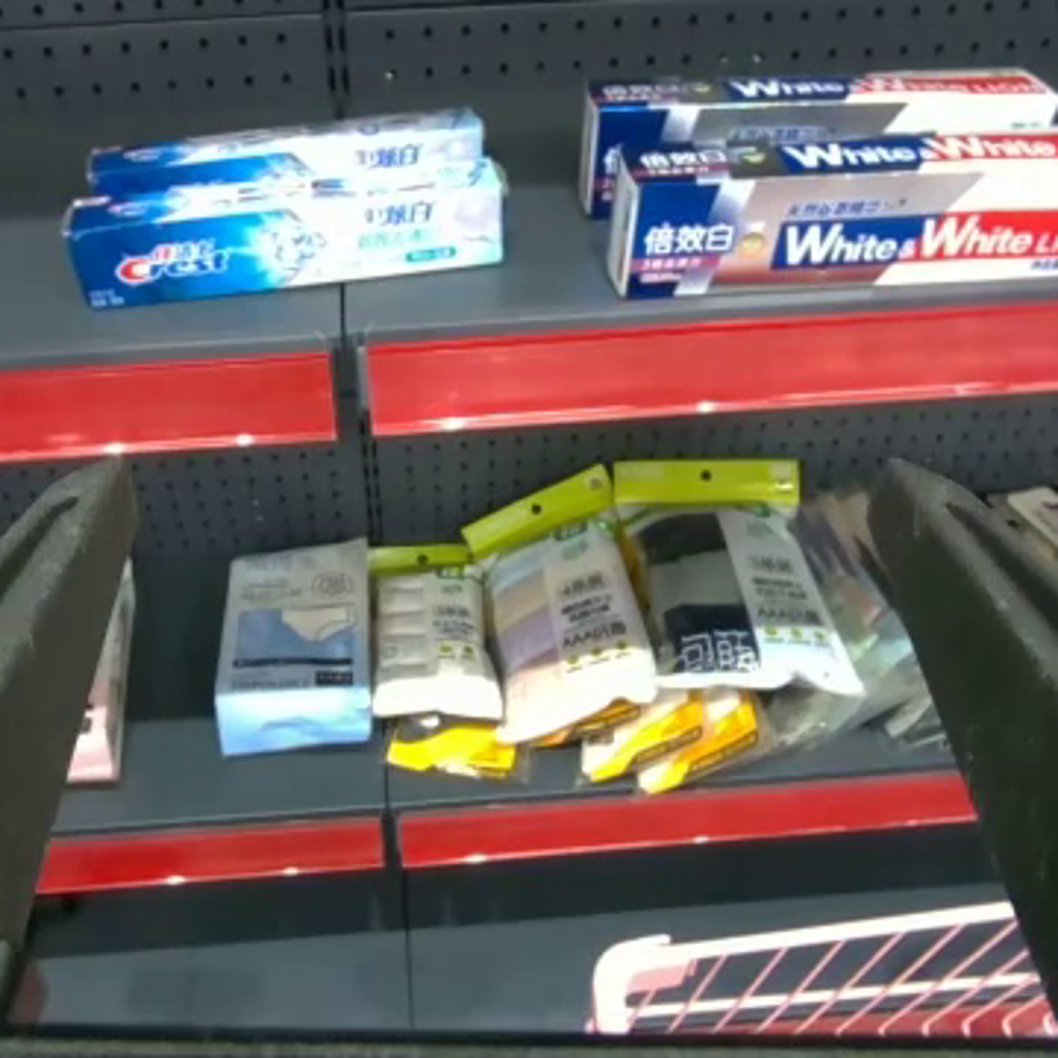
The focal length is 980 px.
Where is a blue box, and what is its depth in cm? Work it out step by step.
Location: (207, 239)
Opposite edges: (71, 256), (500, 206)
Apparent size = √((500 − 71)² + (256 − 206)²) = 432 px
Physical size ≈ 19.4 cm
Depth = focal length × physical size / apparent size = 980 × 19.4 / 432 = 44.0 cm
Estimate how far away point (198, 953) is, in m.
1.024
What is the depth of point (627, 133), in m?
0.480
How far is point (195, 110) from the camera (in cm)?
64.4
